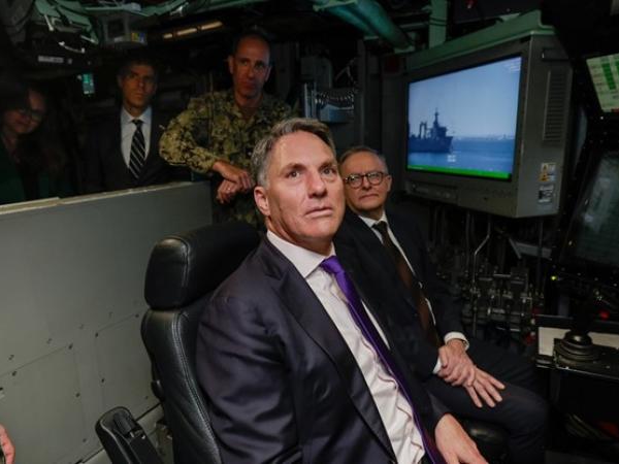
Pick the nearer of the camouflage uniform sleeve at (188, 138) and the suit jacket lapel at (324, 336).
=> suit jacket lapel
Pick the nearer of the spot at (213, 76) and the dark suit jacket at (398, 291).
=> dark suit jacket at (398, 291)
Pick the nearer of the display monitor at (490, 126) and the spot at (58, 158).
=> spot at (58, 158)
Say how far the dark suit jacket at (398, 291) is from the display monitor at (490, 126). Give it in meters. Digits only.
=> 0.732
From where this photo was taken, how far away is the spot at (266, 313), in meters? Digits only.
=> 0.960
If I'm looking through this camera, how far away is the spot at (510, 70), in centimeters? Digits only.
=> 168.1
